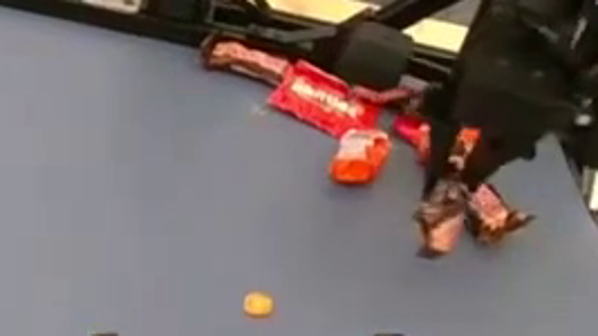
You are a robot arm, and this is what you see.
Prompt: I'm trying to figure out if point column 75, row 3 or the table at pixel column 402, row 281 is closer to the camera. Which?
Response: table at pixel column 402, row 281

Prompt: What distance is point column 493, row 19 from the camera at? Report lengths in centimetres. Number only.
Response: 44.4

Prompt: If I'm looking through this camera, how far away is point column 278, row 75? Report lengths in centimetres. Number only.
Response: 62.8

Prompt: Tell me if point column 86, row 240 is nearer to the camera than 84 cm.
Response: Yep

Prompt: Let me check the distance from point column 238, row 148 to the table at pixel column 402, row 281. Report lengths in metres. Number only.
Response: 0.156

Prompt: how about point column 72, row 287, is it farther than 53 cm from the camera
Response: Nope

